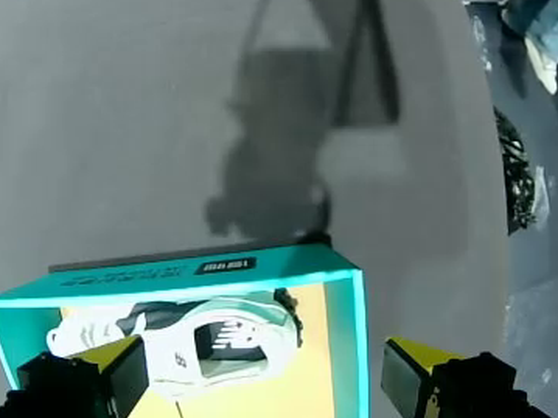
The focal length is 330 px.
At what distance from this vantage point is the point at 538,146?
1.221 meters

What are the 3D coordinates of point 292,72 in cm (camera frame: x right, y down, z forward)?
(1.7, -16.5, 37.2)

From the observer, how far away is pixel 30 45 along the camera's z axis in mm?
348

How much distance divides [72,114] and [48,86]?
69 mm

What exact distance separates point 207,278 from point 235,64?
0.254 meters

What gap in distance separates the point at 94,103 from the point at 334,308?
38.3 cm

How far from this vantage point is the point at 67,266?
0.366 m

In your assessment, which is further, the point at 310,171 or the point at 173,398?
the point at 310,171

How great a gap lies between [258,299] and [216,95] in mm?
235

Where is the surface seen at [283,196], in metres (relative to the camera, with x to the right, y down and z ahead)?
(0.005, -0.014, 0.378)

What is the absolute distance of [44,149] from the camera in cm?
35.8

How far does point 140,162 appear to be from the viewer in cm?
36.7

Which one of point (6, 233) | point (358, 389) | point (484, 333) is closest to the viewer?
point (358, 389)

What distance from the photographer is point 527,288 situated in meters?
1.243

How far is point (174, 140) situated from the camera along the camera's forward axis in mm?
368

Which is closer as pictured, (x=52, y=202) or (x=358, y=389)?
(x=358, y=389)

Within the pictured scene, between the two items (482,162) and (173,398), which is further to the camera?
(482,162)

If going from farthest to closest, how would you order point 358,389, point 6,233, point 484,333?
point 484,333
point 6,233
point 358,389

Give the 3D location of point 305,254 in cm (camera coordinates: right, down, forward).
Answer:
(2.6, 4.4, 32.3)

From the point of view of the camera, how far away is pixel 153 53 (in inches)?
14.24

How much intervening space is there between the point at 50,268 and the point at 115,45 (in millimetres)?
310

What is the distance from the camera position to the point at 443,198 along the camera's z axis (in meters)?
0.389

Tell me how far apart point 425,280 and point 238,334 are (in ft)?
0.805
